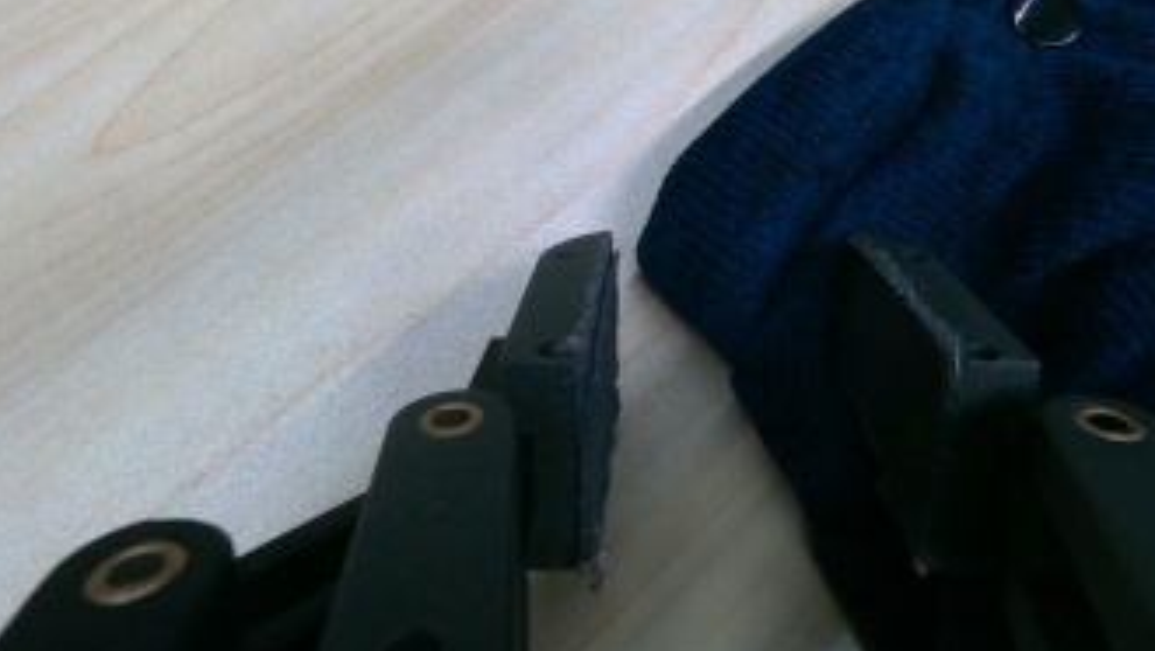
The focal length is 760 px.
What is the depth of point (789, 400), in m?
0.097
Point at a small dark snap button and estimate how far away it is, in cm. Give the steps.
Location: (1048, 12)
Endpoints: (1009, 15), (1079, 15)
Apparent size = 1079 − 1009 = 70 px
Actual size ≈ 1.1 cm
Distance = focal length × actual size ÷ apparent size = 760 × 1.1 ÷ 70 = 11.9 cm
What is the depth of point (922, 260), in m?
0.087
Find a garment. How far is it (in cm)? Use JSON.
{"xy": [1153, 229], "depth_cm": 9.2}
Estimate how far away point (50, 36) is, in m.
0.120
